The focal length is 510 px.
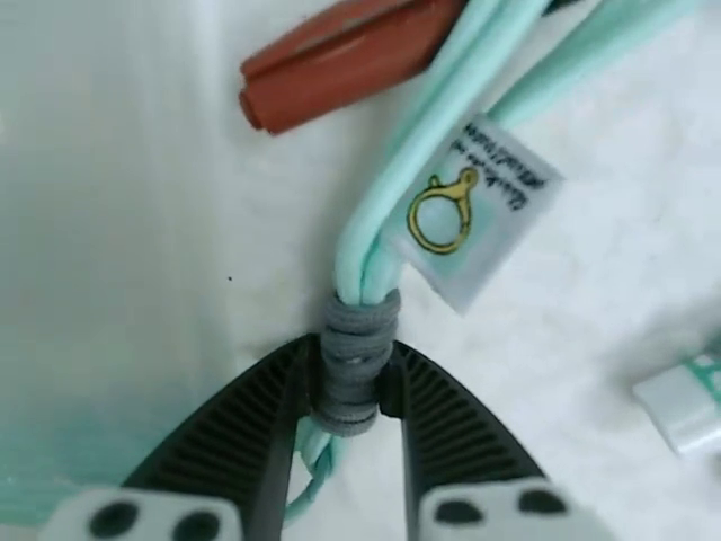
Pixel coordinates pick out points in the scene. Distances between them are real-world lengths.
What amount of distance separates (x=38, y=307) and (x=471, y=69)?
0.359 ft

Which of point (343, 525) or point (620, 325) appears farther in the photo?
point (343, 525)

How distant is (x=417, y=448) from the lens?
0.305 feet

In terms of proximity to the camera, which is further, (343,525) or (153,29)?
(343,525)

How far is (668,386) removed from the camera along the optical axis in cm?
12.4

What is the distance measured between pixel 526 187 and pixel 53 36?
9.0cm

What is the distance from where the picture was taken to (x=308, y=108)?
9.4 cm

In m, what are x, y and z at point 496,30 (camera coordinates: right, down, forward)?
(0.020, -0.040, 0.085)

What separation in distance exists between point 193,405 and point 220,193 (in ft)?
0.20

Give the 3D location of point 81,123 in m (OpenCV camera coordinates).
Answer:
(-0.057, -0.029, 0.100)

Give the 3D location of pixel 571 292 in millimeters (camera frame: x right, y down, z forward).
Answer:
(45, 5, 115)

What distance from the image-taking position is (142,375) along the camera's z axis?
130mm

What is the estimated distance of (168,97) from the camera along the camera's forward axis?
0.10 metres

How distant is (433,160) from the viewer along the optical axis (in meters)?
0.10

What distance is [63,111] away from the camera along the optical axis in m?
0.10

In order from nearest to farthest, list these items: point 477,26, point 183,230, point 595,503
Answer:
point 477,26
point 183,230
point 595,503

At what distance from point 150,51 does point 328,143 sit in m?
0.04

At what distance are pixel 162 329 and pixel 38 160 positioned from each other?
0.147ft

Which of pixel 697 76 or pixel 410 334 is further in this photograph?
pixel 410 334

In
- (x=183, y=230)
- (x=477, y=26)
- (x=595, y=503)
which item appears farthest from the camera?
(x=595, y=503)

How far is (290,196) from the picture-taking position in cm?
10.8

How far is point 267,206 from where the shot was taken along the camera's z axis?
0.354ft

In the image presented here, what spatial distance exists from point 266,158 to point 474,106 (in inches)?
1.69
